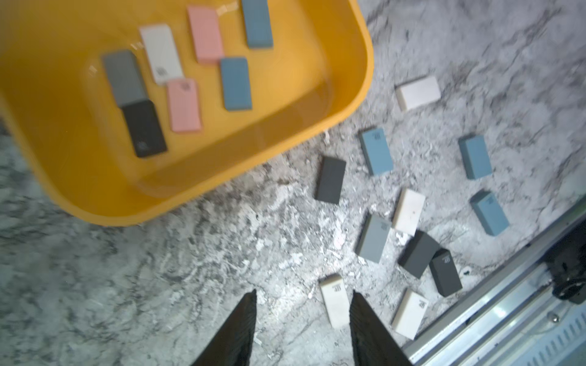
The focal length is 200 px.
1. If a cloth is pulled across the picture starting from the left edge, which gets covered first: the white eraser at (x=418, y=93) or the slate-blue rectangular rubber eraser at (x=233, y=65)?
The slate-blue rectangular rubber eraser
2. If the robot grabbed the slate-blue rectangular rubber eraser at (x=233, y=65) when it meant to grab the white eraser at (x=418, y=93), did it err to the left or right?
Left
